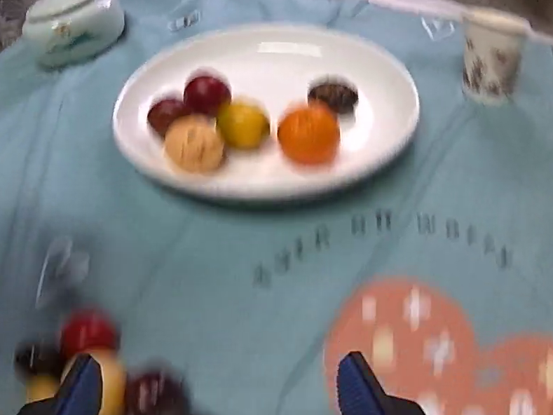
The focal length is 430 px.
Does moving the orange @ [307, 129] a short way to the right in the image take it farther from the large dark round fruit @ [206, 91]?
Yes

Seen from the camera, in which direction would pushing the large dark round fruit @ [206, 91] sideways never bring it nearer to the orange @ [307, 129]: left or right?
Left

